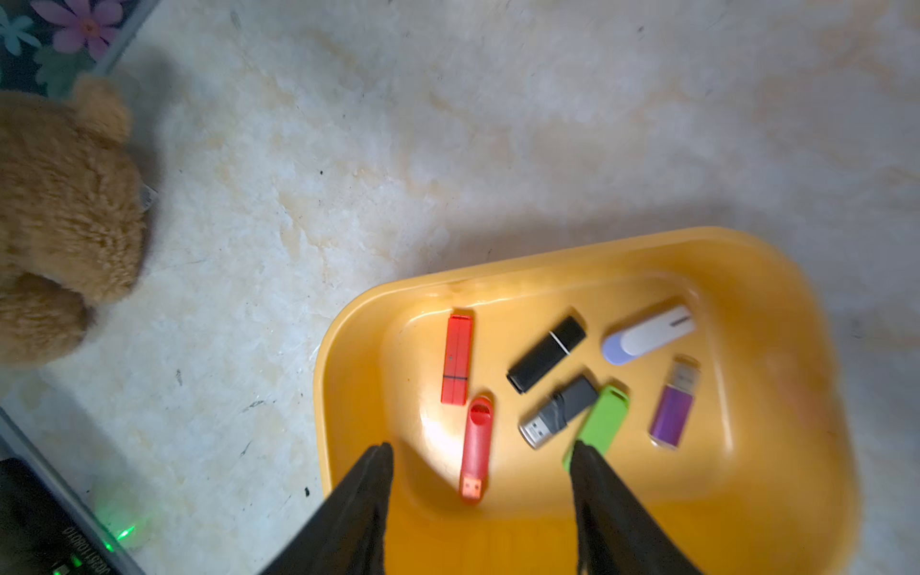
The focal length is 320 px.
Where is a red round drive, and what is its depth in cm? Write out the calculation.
Location: (477, 422)
Opposite edges: (471, 499), (483, 395)
Apparent size = √((483 - 471)² + (499 - 395)²) = 105 px
Physical size ≈ 6.4 cm
Distance from the camera = focal length · physical size / apparent size = 320 · 6.4 / 105 = 19.5 cm
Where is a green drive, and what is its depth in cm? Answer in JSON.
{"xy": [604, 417], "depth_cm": 19.8}
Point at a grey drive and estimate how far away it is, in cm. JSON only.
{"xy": [560, 410], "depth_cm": 20.3}
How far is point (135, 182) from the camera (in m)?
0.210
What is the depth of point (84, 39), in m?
0.247
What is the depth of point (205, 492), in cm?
23.4
